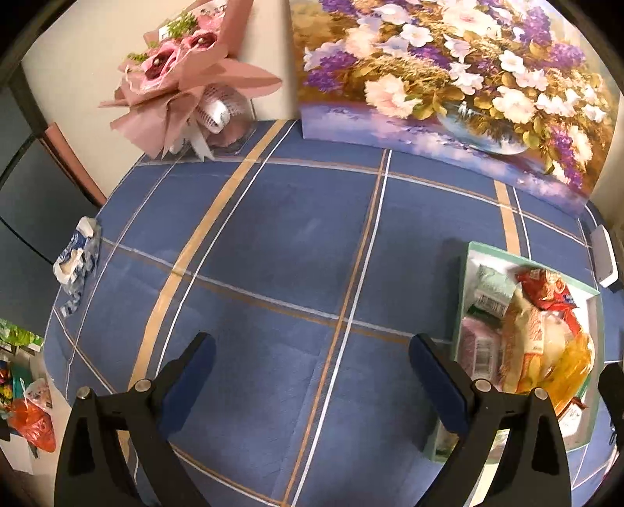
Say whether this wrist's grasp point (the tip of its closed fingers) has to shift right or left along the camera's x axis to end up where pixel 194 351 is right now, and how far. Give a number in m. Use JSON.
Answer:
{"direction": "left", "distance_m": 0.048}

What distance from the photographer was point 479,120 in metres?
0.244

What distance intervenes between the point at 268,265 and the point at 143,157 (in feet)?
1.870

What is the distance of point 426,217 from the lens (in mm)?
283

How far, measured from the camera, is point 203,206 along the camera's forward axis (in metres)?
0.346

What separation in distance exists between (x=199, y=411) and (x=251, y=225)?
0.242m

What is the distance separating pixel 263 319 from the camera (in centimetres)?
24.8

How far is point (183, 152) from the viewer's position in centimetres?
45.3

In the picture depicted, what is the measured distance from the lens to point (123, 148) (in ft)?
1.610

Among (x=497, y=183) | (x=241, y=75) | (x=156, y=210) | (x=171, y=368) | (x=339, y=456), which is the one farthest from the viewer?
(x=156, y=210)

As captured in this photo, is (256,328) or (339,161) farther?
(339,161)

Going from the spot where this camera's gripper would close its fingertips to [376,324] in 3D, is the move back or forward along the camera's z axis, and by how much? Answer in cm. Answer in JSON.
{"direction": "forward", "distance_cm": 10.0}

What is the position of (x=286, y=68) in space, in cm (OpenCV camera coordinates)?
(-4.6, -38.1, 33.8)

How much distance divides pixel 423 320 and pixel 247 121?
1.529 ft

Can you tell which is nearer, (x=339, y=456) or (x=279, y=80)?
(x=339, y=456)

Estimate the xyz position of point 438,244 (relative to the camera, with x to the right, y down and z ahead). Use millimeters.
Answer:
(156, -29, 262)

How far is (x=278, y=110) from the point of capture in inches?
16.95

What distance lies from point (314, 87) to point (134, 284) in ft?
1.385

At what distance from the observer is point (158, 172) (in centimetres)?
43.3

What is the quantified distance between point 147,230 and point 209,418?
322mm

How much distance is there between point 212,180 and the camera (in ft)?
1.229

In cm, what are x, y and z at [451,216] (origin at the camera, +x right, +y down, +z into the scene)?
(19.0, -6.9, 27.8)

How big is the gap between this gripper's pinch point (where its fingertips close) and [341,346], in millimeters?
108

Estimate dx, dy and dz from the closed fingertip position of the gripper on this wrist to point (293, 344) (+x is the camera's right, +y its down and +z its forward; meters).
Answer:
(-0.018, 0.042, 0.102)

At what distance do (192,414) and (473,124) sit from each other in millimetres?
542

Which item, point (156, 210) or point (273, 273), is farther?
point (156, 210)

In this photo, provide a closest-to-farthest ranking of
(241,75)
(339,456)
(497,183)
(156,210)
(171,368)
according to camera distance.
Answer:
(171,368), (339,456), (241,75), (497,183), (156,210)
